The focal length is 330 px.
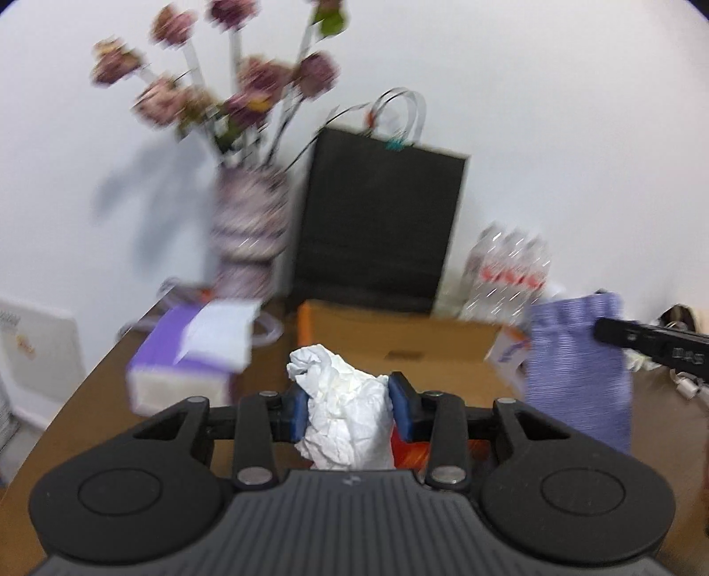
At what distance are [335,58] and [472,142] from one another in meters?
0.324

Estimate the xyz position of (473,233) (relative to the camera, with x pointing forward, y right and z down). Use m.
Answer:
(0.673, 0.261, -0.140)

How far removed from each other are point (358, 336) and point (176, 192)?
0.467 metres

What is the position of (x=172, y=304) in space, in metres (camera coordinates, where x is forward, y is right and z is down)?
(0.496, -0.302, 0.011)

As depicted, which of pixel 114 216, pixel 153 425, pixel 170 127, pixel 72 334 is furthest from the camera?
pixel 72 334

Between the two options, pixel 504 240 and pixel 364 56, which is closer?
pixel 364 56

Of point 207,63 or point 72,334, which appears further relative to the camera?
point 72,334

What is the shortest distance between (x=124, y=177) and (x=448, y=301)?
747mm

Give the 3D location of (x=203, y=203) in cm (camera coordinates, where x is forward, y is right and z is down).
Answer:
(59.6, -29.8, -18.9)

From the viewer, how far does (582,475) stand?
0.050 m

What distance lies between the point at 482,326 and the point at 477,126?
0.414m

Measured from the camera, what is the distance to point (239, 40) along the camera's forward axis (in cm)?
47.6

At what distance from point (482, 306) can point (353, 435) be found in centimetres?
64.1

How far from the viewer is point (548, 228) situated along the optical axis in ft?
2.241

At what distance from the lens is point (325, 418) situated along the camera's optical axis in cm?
12.3

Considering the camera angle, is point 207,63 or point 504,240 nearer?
point 207,63

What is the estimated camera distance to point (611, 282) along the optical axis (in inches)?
29.95

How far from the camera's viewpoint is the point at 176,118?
346 millimetres

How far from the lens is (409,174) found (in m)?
0.517

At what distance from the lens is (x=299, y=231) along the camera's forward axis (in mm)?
522

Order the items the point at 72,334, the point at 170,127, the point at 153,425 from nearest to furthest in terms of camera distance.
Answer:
the point at 153,425
the point at 170,127
the point at 72,334

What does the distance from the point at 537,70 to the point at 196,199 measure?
2.656ft

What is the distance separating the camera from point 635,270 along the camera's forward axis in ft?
2.479
